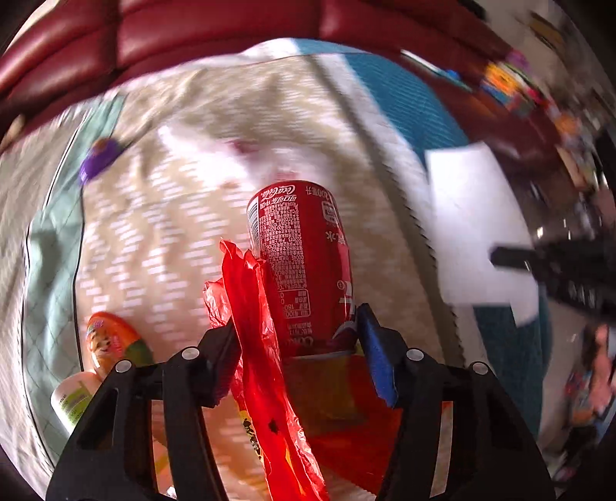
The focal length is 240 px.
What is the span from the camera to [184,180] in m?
0.182

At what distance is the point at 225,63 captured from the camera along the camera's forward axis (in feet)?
0.887

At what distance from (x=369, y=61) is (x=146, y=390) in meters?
0.455

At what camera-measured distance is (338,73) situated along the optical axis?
0.891ft

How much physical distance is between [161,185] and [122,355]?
5.61 inches

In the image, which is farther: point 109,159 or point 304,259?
point 109,159

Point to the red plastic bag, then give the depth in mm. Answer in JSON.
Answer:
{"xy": [261, 347], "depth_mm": 93}

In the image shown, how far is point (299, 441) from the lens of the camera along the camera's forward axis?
0.255 feet

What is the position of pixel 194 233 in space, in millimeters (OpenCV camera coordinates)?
(-80, -13, 166)

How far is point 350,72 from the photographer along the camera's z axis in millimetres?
274

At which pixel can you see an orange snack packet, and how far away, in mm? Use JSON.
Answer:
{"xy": [112, 339], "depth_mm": 111}

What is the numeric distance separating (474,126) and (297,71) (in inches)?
23.87

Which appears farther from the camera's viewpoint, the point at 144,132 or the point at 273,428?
the point at 144,132

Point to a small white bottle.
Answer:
(73, 401)

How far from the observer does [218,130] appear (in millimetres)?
204

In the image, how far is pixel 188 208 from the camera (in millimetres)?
173

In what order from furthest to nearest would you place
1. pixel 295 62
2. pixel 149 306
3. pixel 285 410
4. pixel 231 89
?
1. pixel 295 62
2. pixel 231 89
3. pixel 149 306
4. pixel 285 410

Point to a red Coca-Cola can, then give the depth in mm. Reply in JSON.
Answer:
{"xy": [300, 262], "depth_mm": 105}

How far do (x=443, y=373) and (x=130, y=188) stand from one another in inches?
9.86

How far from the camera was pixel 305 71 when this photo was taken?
0.264 m

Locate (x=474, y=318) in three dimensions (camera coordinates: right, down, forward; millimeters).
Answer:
(163, 63, 171)
